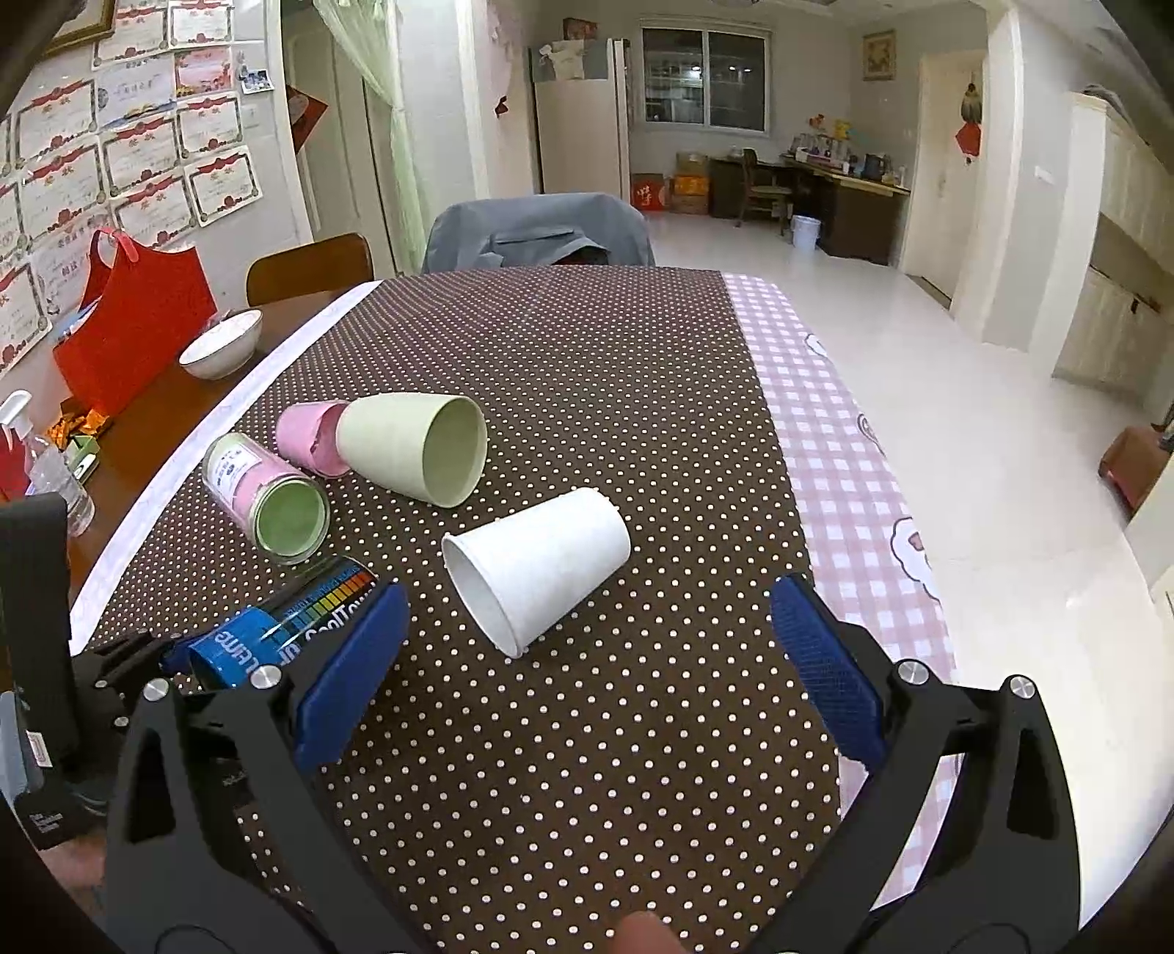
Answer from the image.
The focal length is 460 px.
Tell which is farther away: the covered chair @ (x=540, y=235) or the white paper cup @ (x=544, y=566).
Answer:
the covered chair
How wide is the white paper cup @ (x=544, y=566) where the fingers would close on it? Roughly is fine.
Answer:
~6cm
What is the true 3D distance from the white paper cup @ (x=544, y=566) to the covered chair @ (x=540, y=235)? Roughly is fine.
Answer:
~86cm
